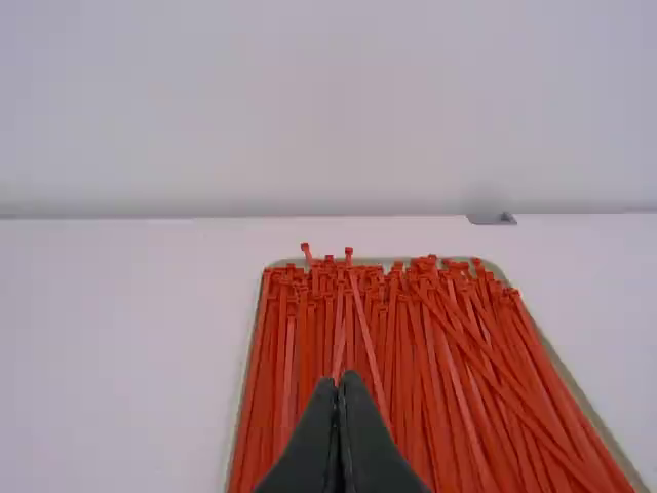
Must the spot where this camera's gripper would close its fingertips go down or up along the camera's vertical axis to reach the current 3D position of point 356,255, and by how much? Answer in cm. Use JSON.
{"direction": "up", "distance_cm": 2.9}

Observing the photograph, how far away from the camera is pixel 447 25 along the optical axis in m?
0.477

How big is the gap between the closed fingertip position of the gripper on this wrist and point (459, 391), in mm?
239

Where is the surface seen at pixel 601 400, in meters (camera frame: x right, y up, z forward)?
(0.208, -0.118, 0.312)

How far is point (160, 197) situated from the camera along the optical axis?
0.566 m

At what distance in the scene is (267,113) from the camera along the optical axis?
20.35 inches

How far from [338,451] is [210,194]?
0.540 m

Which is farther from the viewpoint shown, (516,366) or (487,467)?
(516,366)

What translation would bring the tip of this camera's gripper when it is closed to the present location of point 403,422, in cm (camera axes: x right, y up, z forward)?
(4.7, -8.8, 18.9)

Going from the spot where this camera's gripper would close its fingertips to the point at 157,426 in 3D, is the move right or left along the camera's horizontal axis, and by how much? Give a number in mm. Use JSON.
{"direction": "left", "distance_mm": 129}

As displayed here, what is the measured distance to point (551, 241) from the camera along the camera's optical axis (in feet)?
1.706

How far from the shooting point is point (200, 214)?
0.583 meters

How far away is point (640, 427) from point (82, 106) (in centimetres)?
65.9

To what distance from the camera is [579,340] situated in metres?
0.367

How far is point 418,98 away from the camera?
20.39 inches

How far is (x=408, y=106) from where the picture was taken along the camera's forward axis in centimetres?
52.3

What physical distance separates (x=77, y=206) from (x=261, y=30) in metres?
0.356

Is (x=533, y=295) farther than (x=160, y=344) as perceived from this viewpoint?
Yes

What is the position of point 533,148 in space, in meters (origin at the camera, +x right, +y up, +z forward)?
(0.276, 0.144, 0.561)

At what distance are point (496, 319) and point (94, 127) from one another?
531 millimetres

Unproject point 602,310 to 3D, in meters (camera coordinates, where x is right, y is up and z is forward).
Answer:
(0.268, -0.061, 0.403)

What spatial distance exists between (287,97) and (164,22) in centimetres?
16.0

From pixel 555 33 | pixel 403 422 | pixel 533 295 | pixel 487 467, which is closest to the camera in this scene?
pixel 487 467

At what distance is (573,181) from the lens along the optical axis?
59.0 cm

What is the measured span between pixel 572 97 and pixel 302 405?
52.1 cm

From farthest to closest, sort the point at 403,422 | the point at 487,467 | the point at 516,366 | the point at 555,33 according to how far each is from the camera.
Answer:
the point at 555,33 → the point at 516,366 → the point at 403,422 → the point at 487,467

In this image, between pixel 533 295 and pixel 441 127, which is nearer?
pixel 533 295
